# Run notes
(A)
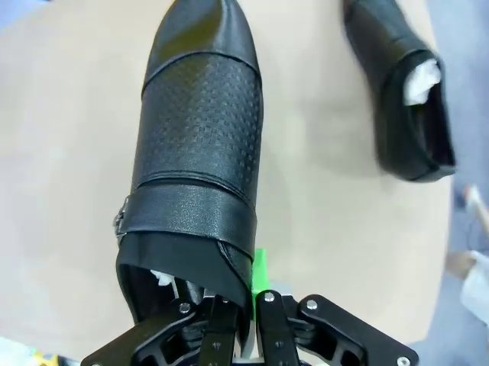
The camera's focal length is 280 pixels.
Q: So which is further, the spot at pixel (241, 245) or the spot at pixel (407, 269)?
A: the spot at pixel (407, 269)
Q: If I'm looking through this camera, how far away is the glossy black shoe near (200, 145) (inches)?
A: 4.6 inches
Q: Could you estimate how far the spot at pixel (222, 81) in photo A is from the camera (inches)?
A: 4.9 inches
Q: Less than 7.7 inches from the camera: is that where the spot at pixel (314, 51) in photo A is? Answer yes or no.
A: no
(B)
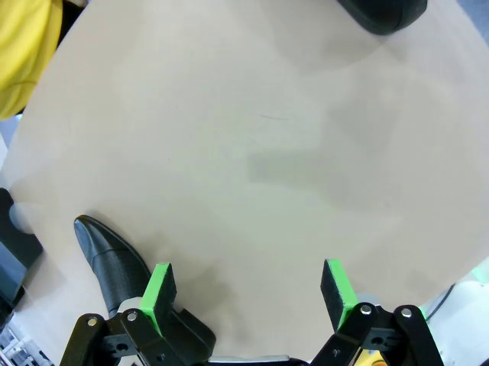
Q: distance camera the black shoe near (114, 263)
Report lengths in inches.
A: 12.6 inches
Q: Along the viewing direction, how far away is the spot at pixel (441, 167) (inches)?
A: 9.5 inches
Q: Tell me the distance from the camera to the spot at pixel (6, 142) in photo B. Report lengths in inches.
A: 65.0 inches
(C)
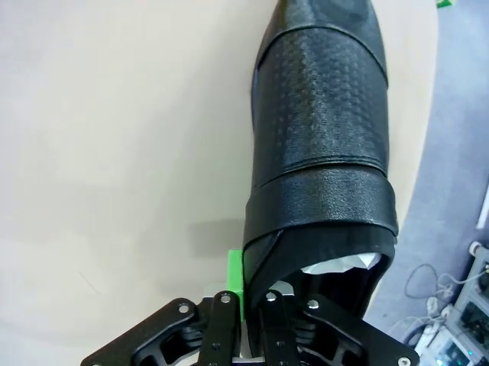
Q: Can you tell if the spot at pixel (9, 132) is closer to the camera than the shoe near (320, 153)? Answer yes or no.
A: no
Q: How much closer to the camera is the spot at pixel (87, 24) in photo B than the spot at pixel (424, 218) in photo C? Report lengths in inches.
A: 37.8 inches
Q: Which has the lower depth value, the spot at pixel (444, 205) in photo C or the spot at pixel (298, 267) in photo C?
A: the spot at pixel (298, 267) in photo C
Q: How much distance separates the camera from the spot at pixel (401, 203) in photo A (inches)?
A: 12.4 inches
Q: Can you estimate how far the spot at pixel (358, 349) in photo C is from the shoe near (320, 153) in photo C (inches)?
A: 2.9 inches
